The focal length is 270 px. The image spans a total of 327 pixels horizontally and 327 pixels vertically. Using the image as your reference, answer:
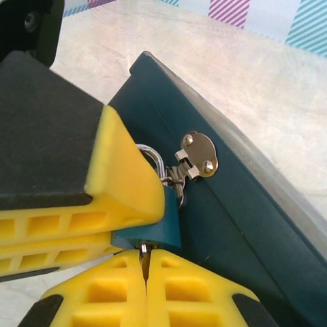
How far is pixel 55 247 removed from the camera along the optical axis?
0.248ft

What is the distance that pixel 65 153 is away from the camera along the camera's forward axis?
0.065 meters

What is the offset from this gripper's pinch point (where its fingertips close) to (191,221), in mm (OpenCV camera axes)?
(16, -14, 8)

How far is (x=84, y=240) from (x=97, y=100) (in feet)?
0.143

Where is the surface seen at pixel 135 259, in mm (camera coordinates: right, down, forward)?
(-9, 30, 82)

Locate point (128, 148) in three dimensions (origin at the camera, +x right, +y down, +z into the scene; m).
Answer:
(-0.011, -0.005, 0.083)

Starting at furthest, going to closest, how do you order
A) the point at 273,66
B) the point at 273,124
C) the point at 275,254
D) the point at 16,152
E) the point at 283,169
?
the point at 273,66, the point at 273,124, the point at 283,169, the point at 275,254, the point at 16,152

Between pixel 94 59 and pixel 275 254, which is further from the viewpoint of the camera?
pixel 94 59

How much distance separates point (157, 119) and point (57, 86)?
59 mm

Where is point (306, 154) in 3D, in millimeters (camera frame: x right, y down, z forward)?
(153, -10, 300)

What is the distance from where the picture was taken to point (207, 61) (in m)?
0.432

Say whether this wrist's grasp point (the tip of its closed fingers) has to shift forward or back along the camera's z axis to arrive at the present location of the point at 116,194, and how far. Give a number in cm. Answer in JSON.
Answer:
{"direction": "back", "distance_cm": 2.4}

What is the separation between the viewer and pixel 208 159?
100 mm

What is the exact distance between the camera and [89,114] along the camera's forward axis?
0.077m

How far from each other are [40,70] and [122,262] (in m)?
0.064

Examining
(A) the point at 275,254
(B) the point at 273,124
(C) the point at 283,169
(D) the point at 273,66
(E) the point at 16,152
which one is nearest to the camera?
(E) the point at 16,152

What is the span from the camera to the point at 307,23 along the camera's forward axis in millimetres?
453

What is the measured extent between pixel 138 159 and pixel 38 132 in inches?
1.28

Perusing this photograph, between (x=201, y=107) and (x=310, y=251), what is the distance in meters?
0.068

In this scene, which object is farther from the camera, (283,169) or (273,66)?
(273,66)

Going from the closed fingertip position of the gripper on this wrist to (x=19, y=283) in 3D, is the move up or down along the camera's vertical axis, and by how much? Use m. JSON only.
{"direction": "down", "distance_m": 0.058}

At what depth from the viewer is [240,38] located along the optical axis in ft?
1.598

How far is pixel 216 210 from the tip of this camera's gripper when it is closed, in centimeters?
3.1

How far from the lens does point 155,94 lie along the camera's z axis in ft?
0.442

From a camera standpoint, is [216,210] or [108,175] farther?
[216,210]

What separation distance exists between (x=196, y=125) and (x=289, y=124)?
0.264 m

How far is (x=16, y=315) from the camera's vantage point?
185mm
